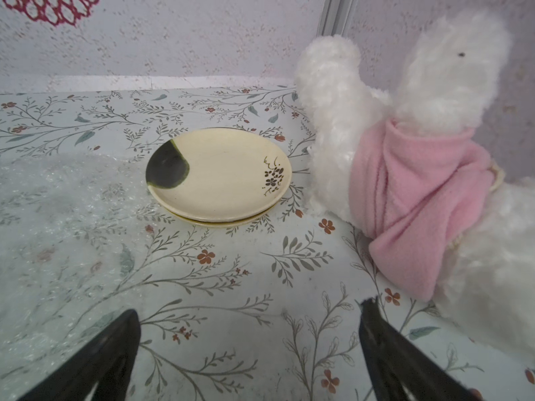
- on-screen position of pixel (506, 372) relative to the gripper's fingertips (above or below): below
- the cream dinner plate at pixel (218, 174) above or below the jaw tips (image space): above
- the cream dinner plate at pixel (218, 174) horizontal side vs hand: left
